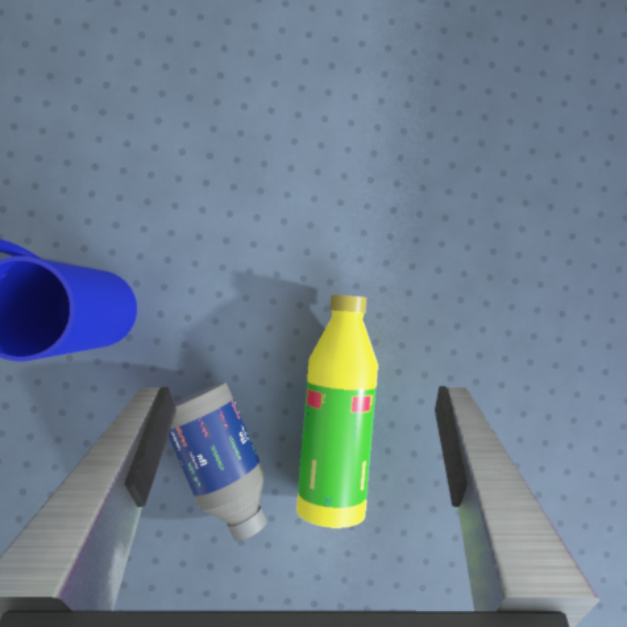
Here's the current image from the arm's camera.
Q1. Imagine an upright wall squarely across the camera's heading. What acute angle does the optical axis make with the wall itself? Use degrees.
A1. 1

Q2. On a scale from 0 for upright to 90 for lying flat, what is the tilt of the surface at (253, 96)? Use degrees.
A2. 90

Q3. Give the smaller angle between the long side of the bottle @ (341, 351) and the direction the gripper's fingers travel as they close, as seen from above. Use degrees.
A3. 85

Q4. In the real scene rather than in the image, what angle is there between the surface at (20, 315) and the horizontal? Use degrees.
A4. 90

